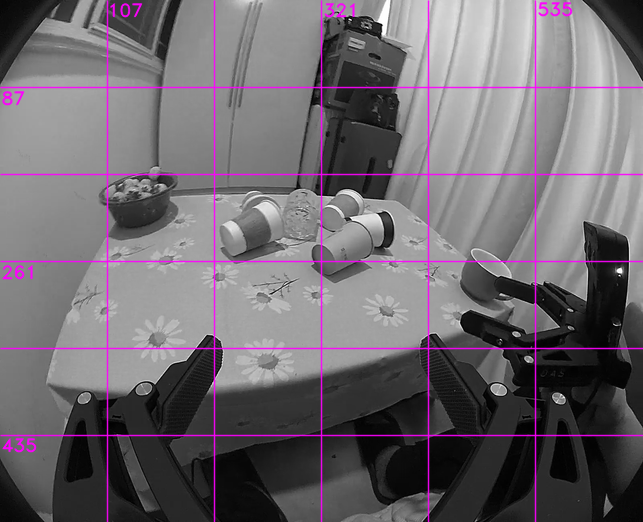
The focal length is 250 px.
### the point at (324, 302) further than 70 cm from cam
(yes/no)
no

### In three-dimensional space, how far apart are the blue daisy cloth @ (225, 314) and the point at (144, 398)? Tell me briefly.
Looks like 23.9 cm.

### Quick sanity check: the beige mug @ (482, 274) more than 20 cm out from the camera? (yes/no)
yes

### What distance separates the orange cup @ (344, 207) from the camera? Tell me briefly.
I'd say 49.6 cm.

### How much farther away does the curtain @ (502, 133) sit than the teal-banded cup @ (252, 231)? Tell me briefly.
The curtain @ (502, 133) is farther by 34.3 cm.

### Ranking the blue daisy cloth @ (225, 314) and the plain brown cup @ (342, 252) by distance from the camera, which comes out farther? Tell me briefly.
I think the plain brown cup.

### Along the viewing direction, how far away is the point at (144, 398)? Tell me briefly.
I'd say 5.8 cm.

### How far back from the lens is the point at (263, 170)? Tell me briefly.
Its depth is about 161.6 cm.

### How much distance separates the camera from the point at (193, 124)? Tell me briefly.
That's 122.9 cm.

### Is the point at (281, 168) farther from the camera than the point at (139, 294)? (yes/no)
yes

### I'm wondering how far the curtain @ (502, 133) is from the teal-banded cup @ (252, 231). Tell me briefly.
Straight line: 105.2 cm.

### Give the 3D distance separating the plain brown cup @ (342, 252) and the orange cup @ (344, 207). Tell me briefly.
Just about 16.1 cm.

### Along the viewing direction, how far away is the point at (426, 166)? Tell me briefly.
113.7 cm or so.

